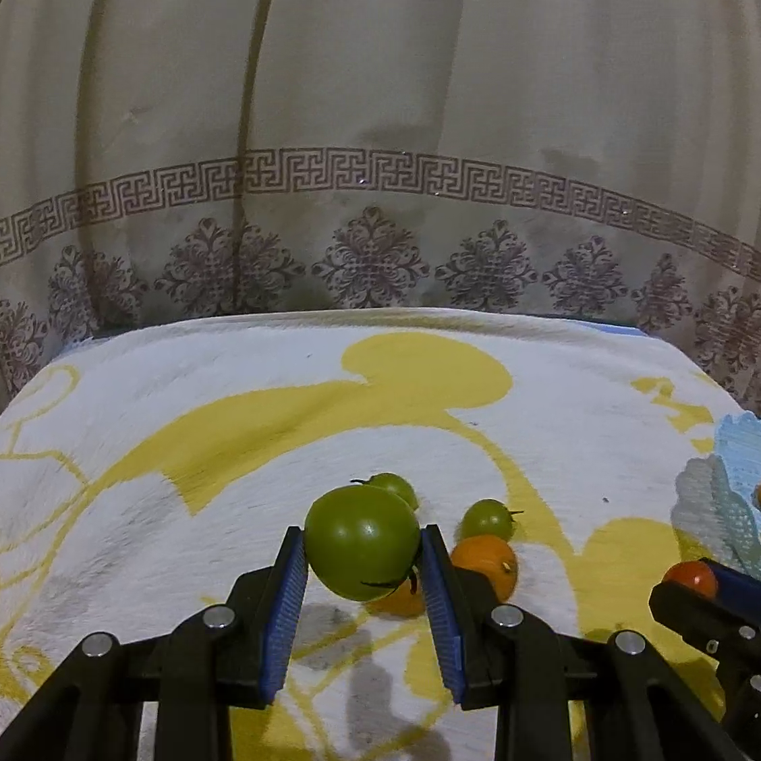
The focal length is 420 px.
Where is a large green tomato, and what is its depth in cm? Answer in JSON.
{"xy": [361, 536], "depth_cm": 10.9}
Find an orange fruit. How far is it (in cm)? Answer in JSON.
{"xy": [485, 554], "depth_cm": 18.7}
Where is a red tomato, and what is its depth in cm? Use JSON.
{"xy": [695, 575], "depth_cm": 12.3}
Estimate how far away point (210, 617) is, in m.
0.073
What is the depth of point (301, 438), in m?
0.286
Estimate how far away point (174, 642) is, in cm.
6.4
